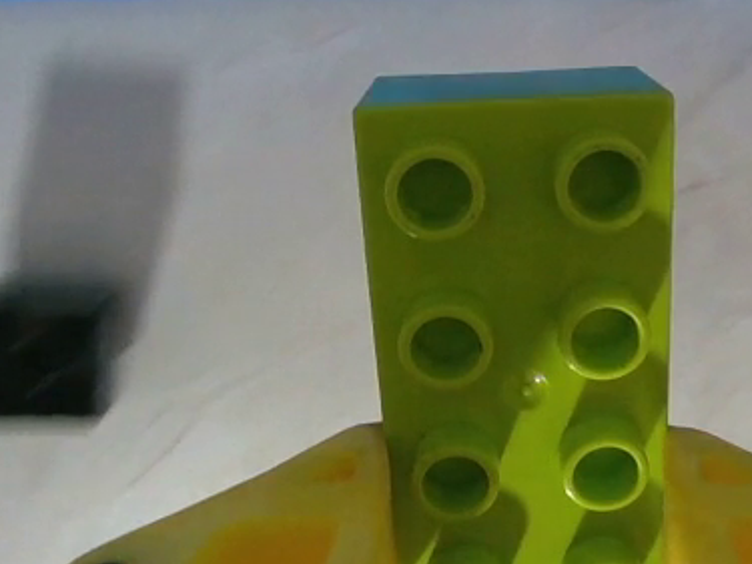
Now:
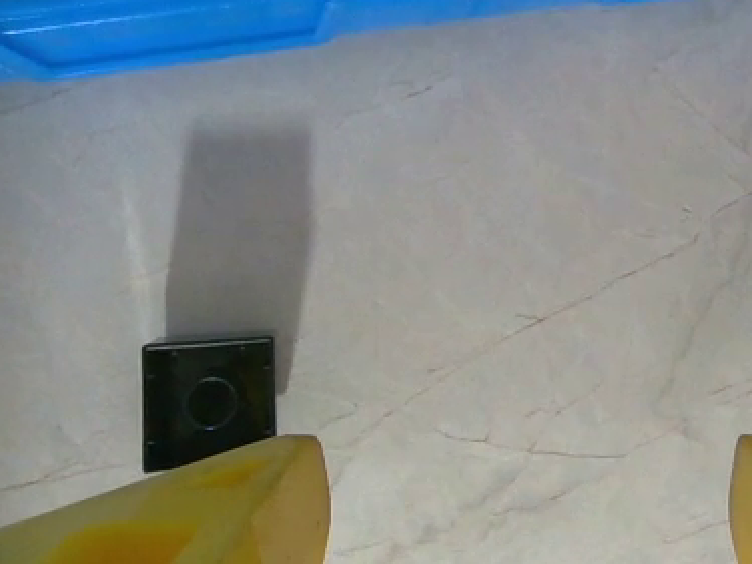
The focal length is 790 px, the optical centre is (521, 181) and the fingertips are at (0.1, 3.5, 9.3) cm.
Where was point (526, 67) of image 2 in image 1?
[434, 27]
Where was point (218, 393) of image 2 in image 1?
[48, 351]
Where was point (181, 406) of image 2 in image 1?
[7, 361]
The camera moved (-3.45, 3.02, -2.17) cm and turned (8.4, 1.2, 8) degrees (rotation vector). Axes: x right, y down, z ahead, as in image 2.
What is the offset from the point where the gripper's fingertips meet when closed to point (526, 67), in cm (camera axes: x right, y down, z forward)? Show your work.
In image 1: (434, 27)
Lens distortion: small
Corrected for the turn = (434, 27) rotated by (-8.4, -1.2, -8) degrees = (406, 159)
Disparity in x = 406 - 526 = -120 px
Pixels from centre = 406 - 521 = -115 px
Depth = (focal length * move right - pixels from centre * move ahead) / disparity = (790 * (-3.45) - (-115) * (-2.17)) / (-120) = (-2725.5 - 249.55) / (-120) = -2975.05 / (-120) = 24.8 cm
Right of the camera = (x - centre x) * depth / focal length = (526 - 521) * 24.8 / 790 = 0.2 cm
Down from the camera = (y - centre y) * depth / focal length = (67 - 181) * 24.8 / 790 = -3.6 cm
Offset = (right, down, depth) - fingertips = (0.2, -3.6, 24.8) - (0.1, 3.5, 9.3) = (0.1, -7.1, 15.5) cm
Is that point where the fingertips would close? no
